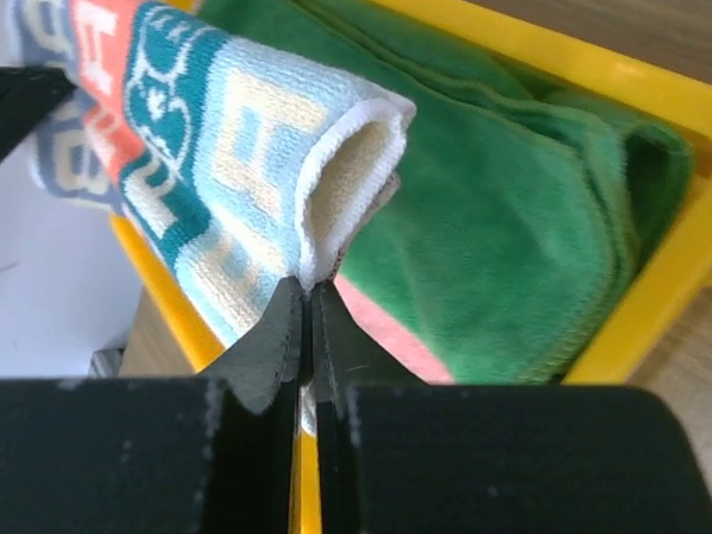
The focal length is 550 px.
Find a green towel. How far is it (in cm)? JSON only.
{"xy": [543, 190], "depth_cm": 19.7}
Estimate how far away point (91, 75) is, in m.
0.273
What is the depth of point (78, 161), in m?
0.311
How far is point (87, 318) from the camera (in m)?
0.589
